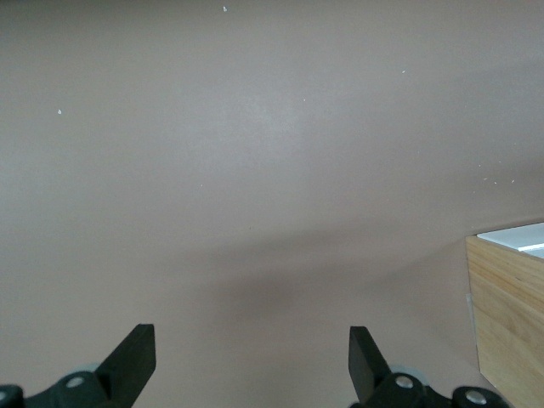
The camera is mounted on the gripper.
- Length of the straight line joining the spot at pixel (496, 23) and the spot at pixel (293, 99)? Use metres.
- 0.341 metres
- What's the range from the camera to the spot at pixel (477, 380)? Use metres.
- 0.585 metres
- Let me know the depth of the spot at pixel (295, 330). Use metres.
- 0.576 metres
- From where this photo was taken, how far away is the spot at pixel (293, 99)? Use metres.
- 0.531 metres
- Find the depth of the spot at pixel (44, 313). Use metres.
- 0.575 metres
